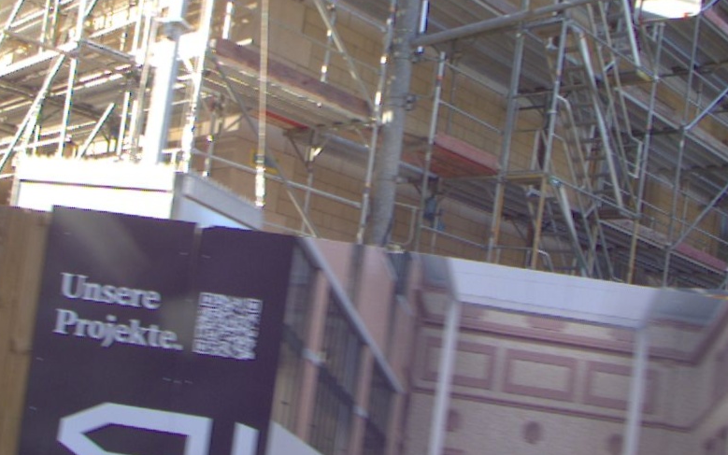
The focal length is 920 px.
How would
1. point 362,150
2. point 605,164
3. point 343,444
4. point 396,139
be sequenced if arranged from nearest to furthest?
point 343,444 → point 396,139 → point 362,150 → point 605,164

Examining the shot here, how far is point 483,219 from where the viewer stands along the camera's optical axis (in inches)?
615

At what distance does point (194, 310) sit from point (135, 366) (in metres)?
0.39

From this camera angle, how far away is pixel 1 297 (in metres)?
4.38

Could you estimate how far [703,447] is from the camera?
4361 millimetres

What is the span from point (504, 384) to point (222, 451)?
1356 mm

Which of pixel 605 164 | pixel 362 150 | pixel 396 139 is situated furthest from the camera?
pixel 605 164

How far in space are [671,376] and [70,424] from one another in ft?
9.37

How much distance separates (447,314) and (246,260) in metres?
0.98

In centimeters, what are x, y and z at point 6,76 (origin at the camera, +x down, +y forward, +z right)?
(-181, 1138, -445)

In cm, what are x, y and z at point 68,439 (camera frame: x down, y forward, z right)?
(97, 424, -141)

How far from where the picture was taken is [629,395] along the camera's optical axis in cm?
438

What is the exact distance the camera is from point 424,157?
12459 millimetres

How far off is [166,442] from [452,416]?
135 cm

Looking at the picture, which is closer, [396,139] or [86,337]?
[86,337]

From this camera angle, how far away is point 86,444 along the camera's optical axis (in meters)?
4.24

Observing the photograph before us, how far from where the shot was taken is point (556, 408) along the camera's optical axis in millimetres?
4330

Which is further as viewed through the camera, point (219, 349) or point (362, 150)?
point (362, 150)

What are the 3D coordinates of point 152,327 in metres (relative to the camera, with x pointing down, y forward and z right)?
(0.46, 4.33, -1.01)

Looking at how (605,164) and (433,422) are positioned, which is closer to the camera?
(433,422)

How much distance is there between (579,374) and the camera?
4373 mm

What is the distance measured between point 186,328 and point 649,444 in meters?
2.23

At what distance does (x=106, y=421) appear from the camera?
13.8 ft
